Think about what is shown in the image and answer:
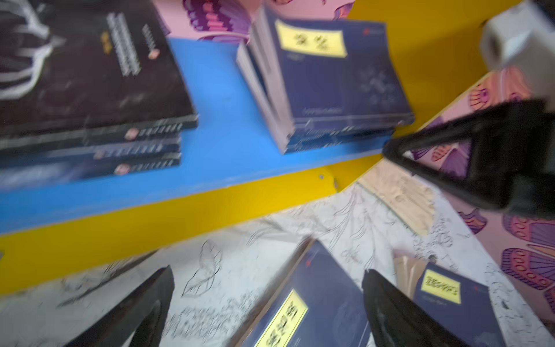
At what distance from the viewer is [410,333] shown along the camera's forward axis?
2.61 inches

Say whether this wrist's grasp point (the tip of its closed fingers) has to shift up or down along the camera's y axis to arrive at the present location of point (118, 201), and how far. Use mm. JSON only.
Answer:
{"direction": "up", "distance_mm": 30}

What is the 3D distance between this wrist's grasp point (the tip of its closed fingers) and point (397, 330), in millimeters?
55

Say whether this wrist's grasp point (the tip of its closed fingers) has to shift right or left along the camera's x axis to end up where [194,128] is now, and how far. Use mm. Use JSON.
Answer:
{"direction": "left", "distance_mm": 53}

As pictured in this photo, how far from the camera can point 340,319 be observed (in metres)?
0.264

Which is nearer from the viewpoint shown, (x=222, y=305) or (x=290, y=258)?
(x=222, y=305)

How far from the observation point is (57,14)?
13.7 cm

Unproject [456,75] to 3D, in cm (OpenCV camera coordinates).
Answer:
(20.0, -9.2, 20.4)

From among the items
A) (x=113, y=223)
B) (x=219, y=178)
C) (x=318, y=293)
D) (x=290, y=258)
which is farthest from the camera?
(x=290, y=258)

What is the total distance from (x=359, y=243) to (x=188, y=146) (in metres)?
0.321

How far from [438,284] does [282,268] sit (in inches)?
10.16

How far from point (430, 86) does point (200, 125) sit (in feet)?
0.857

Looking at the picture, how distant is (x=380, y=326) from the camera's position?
8.2cm

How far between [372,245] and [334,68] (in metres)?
0.290

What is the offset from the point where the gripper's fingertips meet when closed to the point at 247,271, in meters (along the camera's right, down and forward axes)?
(-0.026, 0.080, 0.173)

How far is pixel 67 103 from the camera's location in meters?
0.113

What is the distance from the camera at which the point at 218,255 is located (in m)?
0.267

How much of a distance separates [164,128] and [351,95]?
18.8cm

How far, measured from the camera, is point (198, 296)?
9.34 inches

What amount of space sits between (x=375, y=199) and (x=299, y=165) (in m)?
0.292

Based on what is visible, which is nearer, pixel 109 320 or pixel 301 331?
pixel 109 320

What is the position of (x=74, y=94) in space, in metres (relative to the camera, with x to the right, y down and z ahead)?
(-0.115, -0.042, 0.117)

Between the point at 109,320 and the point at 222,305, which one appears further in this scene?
the point at 222,305

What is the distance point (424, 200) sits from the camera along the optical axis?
0.430 m

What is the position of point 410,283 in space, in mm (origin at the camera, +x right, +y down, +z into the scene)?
(226, 167, 304)

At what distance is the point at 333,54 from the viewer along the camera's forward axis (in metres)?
0.221

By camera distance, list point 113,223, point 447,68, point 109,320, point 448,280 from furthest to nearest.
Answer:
point 448,280 → point 113,223 → point 447,68 → point 109,320
